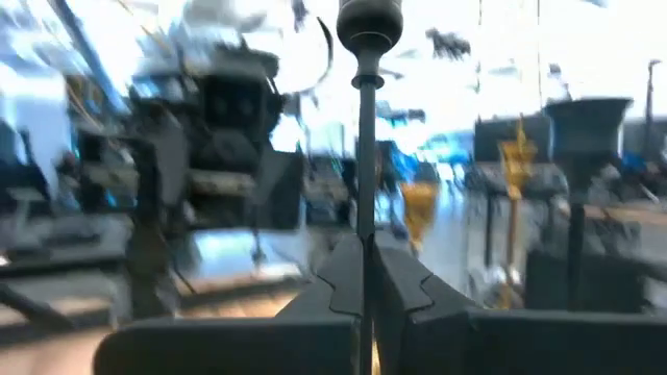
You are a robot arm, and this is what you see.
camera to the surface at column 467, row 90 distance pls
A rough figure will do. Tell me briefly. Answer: Roughly 3.9 m.
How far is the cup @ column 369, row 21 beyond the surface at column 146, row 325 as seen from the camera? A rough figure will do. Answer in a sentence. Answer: It's 0.1 m farther away.
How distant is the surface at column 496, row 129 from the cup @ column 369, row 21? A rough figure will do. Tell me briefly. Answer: roughly 2.8 m
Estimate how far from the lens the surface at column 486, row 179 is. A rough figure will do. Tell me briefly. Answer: Approximately 2.8 m.
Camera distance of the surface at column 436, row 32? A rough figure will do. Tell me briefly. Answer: Roughly 3.9 m.
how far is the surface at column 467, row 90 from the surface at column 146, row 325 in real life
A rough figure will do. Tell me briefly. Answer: approx 4.3 m
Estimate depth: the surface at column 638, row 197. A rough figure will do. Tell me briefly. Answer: 2.3 m from the camera.
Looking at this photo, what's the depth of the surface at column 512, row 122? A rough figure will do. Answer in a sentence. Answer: I'd say 2.5 m.
